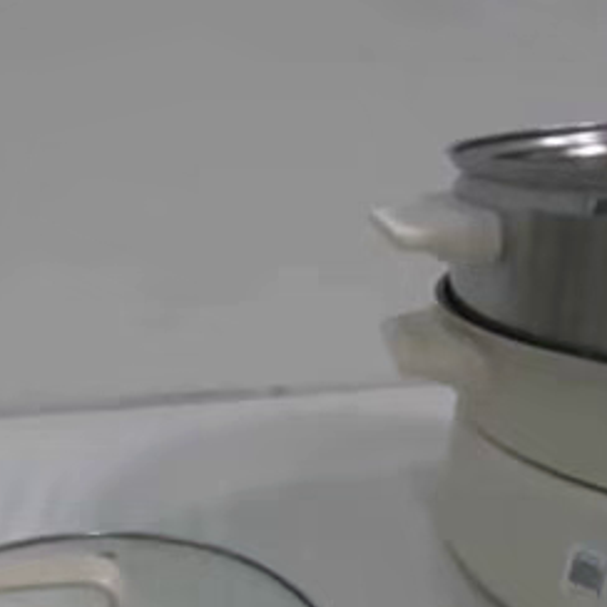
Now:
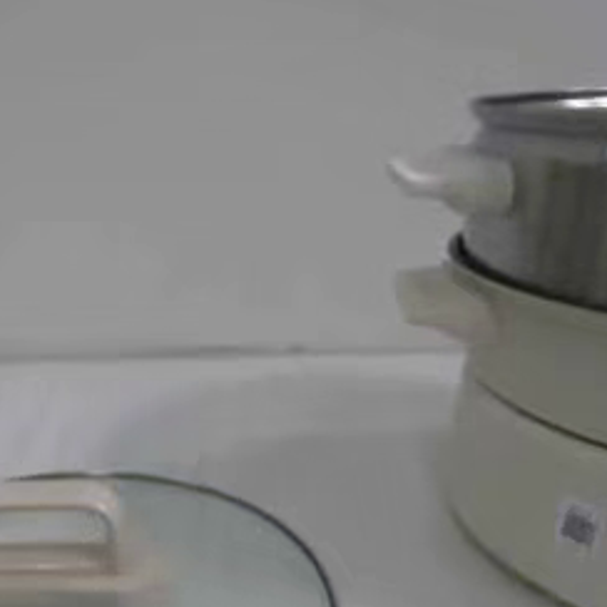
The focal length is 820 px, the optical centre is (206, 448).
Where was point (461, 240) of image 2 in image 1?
[449, 286]
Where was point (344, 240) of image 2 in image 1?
[322, 281]
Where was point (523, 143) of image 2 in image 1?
[506, 193]
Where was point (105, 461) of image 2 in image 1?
[99, 521]
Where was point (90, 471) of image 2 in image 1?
[84, 532]
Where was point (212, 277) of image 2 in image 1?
[193, 325]
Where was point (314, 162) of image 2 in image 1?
[289, 208]
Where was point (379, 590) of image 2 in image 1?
out of view
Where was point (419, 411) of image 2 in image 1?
[408, 451]
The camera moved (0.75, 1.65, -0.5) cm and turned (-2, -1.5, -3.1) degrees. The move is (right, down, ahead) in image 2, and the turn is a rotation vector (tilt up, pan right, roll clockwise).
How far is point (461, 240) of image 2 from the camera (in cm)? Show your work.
In image 1: (449, 286)
Lens distortion: small
Corrected for the turn = (449, 286) rotated by (2, 1.5, 3.1) degrees = (484, 269)
Disparity in y = 269 - 240 = 29 px
Pixels from centre = 269 - 448 = -179 px
Depth = (focal length * move down - pixels from centre * move ahead) / disparity = (820 * 1.65 - (-179) * (-0.5)) / 29 = (1353 - 89.5) / 29 = 1263.5 / 29 = 43.6 cm
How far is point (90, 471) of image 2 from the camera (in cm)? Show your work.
In image 1: (84, 532)
Lens distortion: small
Corrected for the turn = (84, 532) rotated by (2, 1.5, 3.1) degrees = (103, 497)
Disparity in y = 497 - 471 = 26 px
Pixels from centre = 497 - 448 = 49 px
Depth = (focal length * move down - pixels from centre * move ahead) / disparity = (820 * 1.65 - 49 * (-0.5)) / 26 = (1353 - (-24.5)) / 26 = 1377.5 / 26 = 53.0 cm
